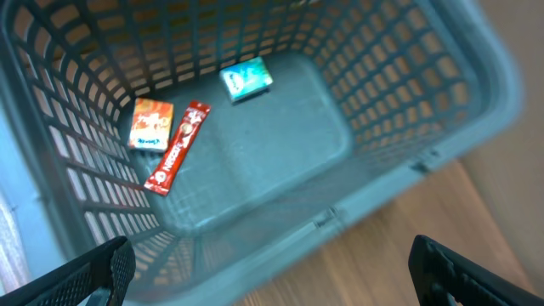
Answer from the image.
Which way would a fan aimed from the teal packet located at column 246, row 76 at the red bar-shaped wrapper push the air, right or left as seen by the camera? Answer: left
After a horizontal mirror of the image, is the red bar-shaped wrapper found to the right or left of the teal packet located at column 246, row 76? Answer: right
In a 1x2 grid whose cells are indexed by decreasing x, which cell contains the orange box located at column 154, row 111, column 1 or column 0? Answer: column 1
